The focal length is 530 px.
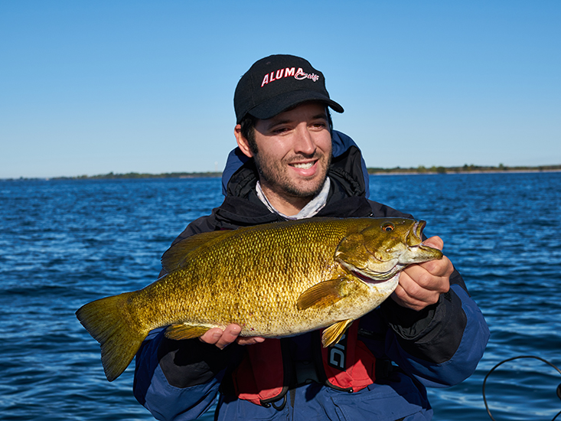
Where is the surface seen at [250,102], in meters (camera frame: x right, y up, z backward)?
(-0.20, 0.74, -3.63)

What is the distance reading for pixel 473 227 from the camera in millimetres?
25851

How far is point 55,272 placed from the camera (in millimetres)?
16616

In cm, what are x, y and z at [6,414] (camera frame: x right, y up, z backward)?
(-374, -279, -732)

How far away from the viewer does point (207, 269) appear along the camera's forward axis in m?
2.91

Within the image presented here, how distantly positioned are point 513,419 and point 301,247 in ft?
17.4

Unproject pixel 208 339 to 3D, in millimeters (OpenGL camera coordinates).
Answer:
(-385, -690, -2839)

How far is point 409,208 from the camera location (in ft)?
122

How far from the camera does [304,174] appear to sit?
138 inches

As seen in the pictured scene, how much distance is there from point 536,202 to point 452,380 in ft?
150

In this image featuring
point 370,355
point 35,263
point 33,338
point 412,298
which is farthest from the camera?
point 35,263

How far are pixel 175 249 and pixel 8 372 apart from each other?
7028 mm

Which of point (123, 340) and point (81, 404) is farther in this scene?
point (81, 404)

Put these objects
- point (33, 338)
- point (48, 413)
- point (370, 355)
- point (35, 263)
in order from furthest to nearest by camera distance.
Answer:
point (35, 263)
point (33, 338)
point (48, 413)
point (370, 355)

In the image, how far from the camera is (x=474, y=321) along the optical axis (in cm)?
289

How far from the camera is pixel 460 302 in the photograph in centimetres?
288

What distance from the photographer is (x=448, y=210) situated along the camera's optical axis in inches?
1431

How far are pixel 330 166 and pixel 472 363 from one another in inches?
64.6

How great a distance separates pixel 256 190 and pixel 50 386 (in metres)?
6.13

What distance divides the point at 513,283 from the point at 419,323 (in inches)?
469

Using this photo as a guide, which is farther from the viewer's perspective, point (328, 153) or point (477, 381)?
point (477, 381)

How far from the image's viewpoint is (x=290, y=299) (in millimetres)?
2722

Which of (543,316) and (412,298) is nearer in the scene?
(412,298)
